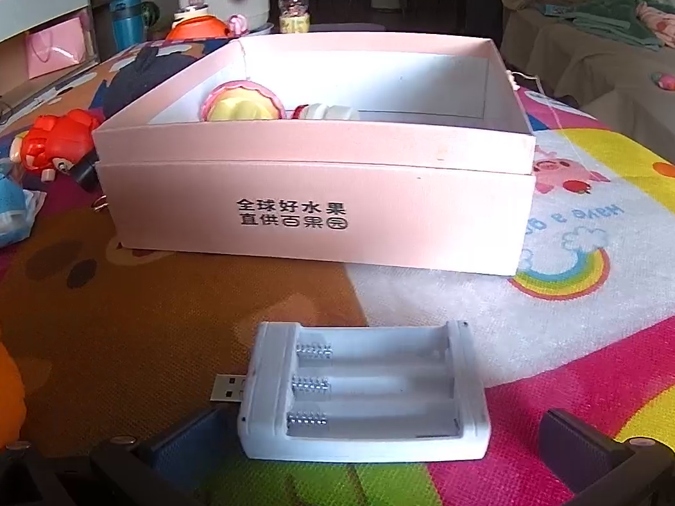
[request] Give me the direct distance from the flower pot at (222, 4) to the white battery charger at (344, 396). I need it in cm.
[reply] It's about 119.5 centimeters.
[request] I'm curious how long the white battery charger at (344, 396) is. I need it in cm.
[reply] Estimated 7.3 centimeters.
